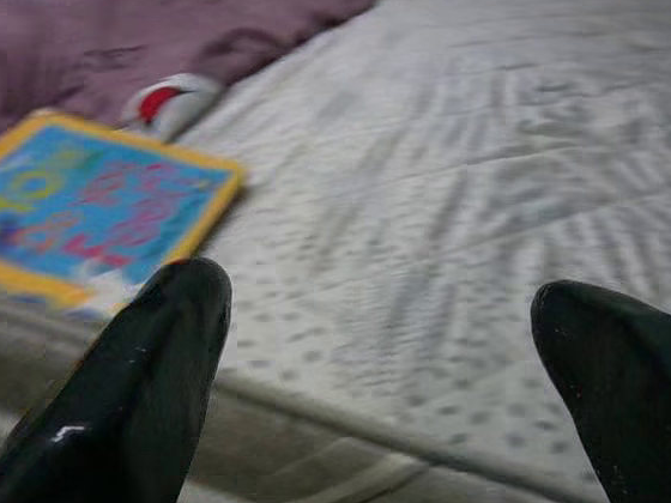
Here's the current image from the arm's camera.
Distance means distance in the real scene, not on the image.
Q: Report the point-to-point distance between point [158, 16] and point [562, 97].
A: 49.9 centimetres
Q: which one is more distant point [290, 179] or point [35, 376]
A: point [290, 179]
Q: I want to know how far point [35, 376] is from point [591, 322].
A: 28.6 centimetres
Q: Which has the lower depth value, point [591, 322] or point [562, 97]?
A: point [591, 322]
